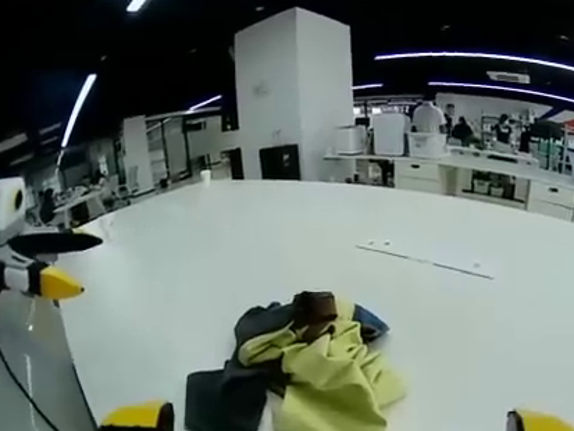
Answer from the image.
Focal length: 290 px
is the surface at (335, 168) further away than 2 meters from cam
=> Yes
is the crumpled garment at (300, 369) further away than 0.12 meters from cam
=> Yes
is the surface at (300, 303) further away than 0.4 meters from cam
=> No
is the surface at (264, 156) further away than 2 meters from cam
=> Yes
